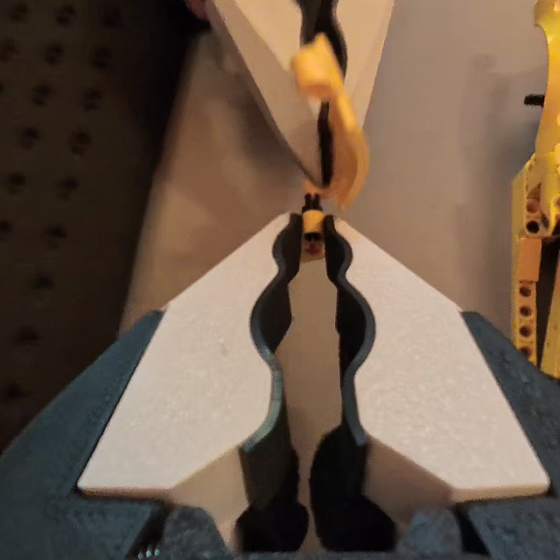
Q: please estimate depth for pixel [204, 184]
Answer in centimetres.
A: That's 21.8 cm.
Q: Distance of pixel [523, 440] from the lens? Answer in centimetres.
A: 6.7 cm or so.
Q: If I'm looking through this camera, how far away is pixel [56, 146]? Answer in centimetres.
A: Somewhere near 21.0 cm.
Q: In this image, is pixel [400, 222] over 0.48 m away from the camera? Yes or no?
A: no
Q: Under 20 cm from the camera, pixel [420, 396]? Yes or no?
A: yes
